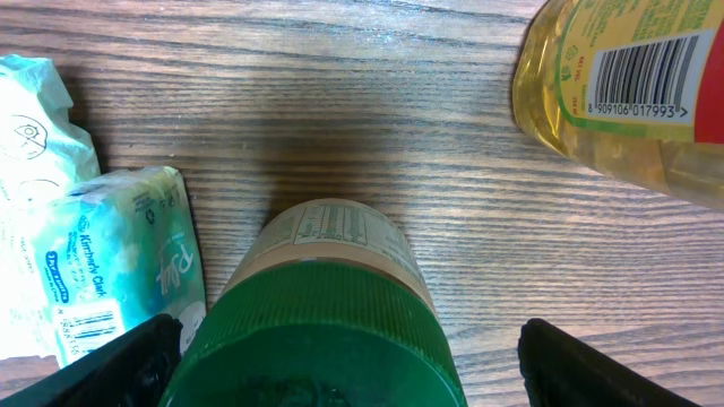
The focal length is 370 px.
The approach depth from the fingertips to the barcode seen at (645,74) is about 1.2 centimetres.
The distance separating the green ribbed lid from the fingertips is 3.4 centimetres.
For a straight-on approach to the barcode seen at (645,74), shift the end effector 6.2 centimetres to the right and 6.4 centimetres up.
